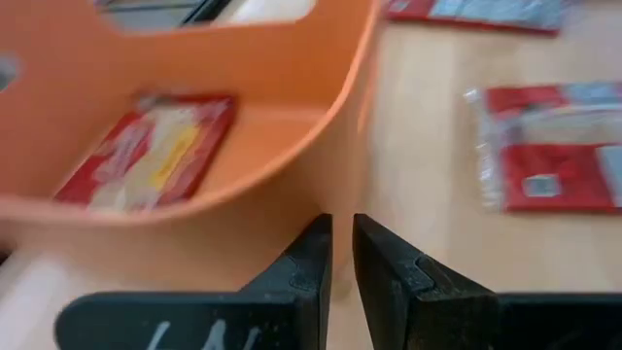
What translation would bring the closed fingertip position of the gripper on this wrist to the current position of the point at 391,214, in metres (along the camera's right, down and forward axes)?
(0.038, 0.003, 0.083)

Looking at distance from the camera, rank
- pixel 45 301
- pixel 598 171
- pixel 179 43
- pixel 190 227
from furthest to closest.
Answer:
pixel 179 43 → pixel 45 301 → pixel 598 171 → pixel 190 227

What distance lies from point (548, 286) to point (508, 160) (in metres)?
0.07

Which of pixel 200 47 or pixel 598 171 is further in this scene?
pixel 200 47

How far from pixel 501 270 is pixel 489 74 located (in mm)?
166

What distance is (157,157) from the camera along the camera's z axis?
0.779 ft

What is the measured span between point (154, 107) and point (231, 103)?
73 millimetres

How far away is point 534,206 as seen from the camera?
0.568ft

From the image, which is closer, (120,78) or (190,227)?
(190,227)

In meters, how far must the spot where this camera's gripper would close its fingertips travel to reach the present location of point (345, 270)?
0.07

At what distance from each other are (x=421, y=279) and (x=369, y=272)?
2.4 centimetres

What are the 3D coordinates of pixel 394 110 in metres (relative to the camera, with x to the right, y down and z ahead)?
(0.063, -0.053, 0.247)

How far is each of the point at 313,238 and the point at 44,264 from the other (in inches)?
9.44

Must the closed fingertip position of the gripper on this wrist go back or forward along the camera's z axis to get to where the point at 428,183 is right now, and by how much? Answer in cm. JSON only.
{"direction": "forward", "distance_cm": 9.2}

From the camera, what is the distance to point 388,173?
212 mm

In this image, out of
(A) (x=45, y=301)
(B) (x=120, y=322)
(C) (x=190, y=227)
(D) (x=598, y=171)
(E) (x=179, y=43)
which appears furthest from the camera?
(E) (x=179, y=43)

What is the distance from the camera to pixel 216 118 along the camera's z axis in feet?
0.84

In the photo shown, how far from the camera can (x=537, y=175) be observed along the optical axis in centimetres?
18.0

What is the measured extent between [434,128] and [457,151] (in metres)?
0.03

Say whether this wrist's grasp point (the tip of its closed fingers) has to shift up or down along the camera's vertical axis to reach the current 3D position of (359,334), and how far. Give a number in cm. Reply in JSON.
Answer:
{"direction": "down", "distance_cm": 5.9}

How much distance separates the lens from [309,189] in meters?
0.09

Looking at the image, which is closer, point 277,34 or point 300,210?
point 300,210

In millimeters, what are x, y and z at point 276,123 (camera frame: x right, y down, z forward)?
(-30, -44, 255)

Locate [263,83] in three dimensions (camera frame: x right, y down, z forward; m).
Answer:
(-0.040, -0.076, 0.252)

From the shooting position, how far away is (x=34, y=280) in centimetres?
21.5

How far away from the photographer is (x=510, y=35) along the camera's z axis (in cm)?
27.7

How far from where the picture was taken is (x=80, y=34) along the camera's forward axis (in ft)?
0.79
